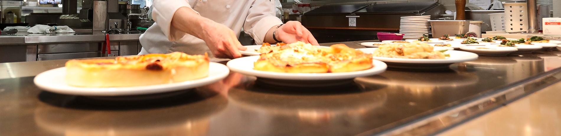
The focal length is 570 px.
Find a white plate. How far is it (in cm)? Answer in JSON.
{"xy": [60, 85], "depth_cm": 81.8}
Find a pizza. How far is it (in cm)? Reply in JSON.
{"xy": [135, 70], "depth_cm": 81.6}
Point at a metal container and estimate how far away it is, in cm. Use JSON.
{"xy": [449, 27], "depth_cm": 241.8}
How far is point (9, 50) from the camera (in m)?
3.25
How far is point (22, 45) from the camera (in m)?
3.28
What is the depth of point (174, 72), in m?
0.84
